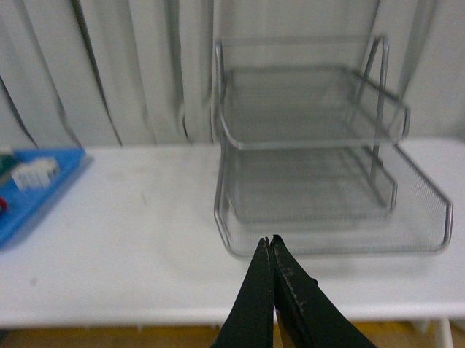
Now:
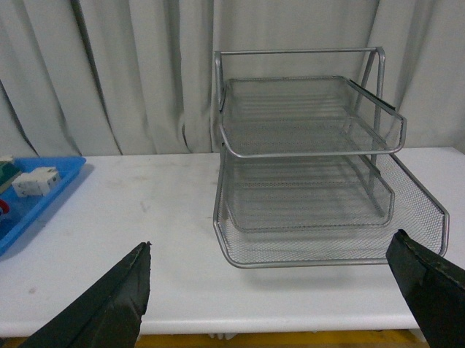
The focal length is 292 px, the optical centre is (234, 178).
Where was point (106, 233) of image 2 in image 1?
[107, 224]
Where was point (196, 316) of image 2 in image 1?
[197, 307]
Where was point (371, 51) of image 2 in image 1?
[374, 39]
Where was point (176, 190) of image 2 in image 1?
[176, 181]
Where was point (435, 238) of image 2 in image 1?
[438, 229]
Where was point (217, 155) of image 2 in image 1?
[218, 145]
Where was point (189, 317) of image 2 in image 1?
[190, 308]
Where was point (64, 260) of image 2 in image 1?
[65, 252]
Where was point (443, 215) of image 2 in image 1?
[447, 205]
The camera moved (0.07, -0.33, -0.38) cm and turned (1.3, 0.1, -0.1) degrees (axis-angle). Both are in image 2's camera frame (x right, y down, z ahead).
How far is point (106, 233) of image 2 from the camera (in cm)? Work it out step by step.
In image 1: (107, 224)
Lens distortion: small
Without the rotation = (107, 224) rotated by (-1.3, -0.1, 0.1) degrees = (106, 231)
Disparity in y = 231 - 233 = -2 px, too small to triangulate
Depth by eye ≈ 50.7 cm
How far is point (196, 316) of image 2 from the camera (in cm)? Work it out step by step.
In image 1: (197, 307)
Lens distortion: small
Without the rotation = (197, 307) rotated by (-1.3, -0.1, 0.1) degrees = (196, 315)
Disparity in y = 315 - 316 = -1 px, too small to triangulate
Depth by eye ≈ 36.7 cm
